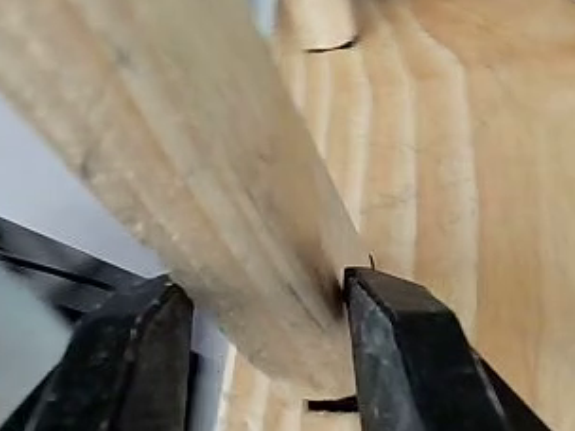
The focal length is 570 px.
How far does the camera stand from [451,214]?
0.165m

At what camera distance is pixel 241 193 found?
0.075 m

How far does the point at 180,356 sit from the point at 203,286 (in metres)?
0.011

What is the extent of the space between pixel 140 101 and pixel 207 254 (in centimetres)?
2.4

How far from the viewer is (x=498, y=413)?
61mm

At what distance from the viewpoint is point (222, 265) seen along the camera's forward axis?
80mm

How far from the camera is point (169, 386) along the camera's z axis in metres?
0.074

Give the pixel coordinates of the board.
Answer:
(551, 290)

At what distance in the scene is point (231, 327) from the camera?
95 millimetres

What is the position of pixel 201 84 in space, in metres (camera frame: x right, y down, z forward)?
(-0.010, -0.016, 0.071)

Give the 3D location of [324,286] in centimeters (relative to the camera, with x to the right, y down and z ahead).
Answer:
(0.6, 1.2, 9.7)

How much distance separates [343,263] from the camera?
107mm

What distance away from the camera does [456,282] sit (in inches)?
5.86

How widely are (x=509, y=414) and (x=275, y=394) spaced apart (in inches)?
3.09
